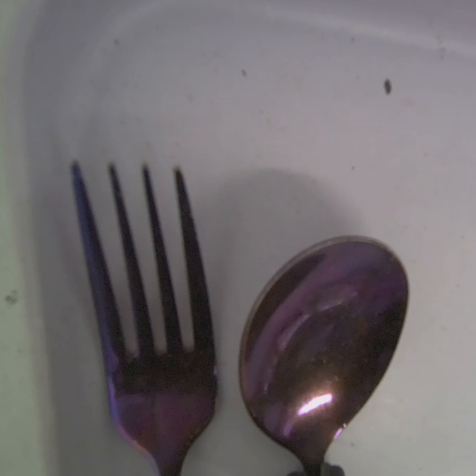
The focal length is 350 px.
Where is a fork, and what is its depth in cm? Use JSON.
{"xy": [161, 386], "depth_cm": 8.0}
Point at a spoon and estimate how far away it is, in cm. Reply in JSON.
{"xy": [326, 317], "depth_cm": 8.1}
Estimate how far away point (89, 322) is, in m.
0.08
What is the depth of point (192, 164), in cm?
7.6
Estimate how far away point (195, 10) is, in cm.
7.1
